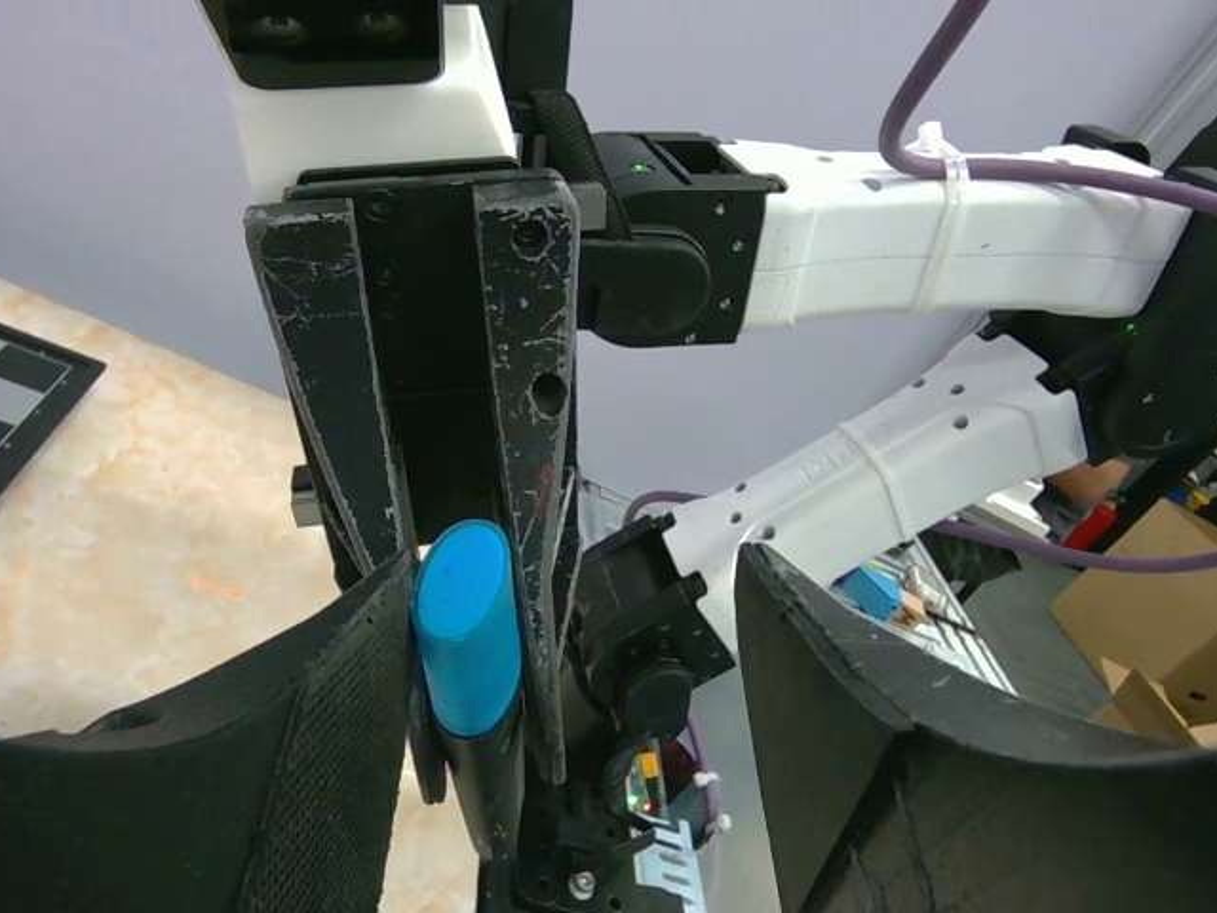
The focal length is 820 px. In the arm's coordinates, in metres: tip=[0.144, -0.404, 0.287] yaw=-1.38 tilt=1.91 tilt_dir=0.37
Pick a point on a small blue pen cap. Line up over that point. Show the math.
Small blue pen cap: pixel (466, 628)
Spot straight below the gripper: (522, 661)
Gap right in the picture ≈ -0.017 m
Gap up in the picture ≈ -0.017 m (measured parallel to the ground, though from here the point appears above the landing spot)
Picture right, in the arm's axes = (cos(yaw), sin(yaw)) = (cos(-1.38), sin(-1.38)) = (0.190, -0.982)
Picture up, in the arm's axes = (-sin(yaw), cos(yaw)) = (0.982, 0.190)
Move = gap right × picture right + gap up × picture up = -0.017 × (0.190, -0.982) + (-0.017) × (0.982, 0.190) = (-0.020, 0.013) m
New position = tip + move = (0.144, -0.404) + (-0.020, 0.013) = (0.124, -0.391) m
Distance to move = √((-0.020)² + 0.013²) = 0.024 m
Lined up before the move (within 0.02 m)? 0.024 ≥ 0.02, so no
